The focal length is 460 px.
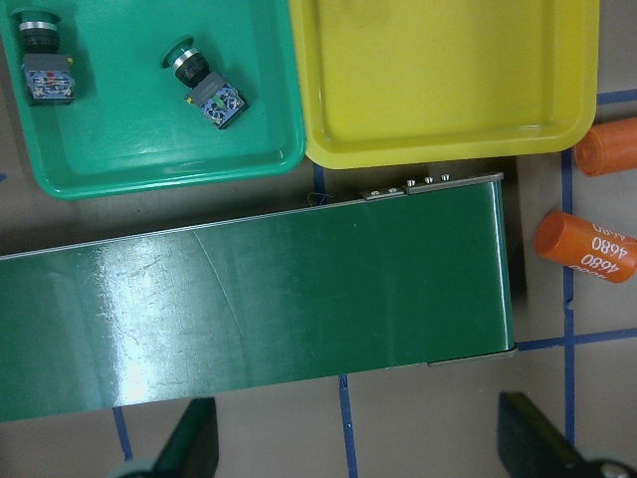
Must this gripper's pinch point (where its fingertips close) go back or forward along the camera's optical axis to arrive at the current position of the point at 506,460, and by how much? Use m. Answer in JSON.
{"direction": "back", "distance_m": 0.019}

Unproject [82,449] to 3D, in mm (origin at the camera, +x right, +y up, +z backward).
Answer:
(-268, -237, -507)

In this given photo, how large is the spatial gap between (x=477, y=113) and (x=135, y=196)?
0.337 metres

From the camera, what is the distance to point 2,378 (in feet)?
1.356

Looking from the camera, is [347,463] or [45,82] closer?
[45,82]

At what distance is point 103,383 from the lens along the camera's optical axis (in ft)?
1.363

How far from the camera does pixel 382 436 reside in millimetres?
504

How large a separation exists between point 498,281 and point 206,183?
0.894 ft

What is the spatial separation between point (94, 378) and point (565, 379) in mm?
474

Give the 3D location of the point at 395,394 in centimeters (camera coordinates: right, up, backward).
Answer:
(7.6, -17.1, -49.4)

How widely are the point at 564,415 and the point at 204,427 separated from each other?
496 millimetres

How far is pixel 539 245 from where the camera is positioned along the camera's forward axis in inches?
17.46

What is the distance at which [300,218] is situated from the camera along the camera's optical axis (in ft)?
1.263

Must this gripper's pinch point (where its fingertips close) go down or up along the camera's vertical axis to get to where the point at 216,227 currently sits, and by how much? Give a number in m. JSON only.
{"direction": "up", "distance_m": 0.067}

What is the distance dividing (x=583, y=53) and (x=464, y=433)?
397 mm

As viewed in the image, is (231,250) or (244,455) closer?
(231,250)

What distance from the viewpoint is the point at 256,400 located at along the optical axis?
49.4 cm

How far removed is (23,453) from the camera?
0.507 m

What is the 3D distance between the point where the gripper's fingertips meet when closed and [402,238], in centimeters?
24.2

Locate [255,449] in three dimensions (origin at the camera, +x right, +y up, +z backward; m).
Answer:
(-0.076, -0.236, -0.507)

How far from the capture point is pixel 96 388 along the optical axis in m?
0.416

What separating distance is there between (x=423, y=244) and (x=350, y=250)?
0.202 feet

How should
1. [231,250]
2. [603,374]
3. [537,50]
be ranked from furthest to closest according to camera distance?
[603,374] → [537,50] → [231,250]

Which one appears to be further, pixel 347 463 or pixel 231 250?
pixel 347 463

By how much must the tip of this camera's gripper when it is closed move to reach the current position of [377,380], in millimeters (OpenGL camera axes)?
(46, -94, -330)

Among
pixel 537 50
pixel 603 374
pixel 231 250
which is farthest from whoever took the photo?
pixel 603 374

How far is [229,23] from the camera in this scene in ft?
1.354
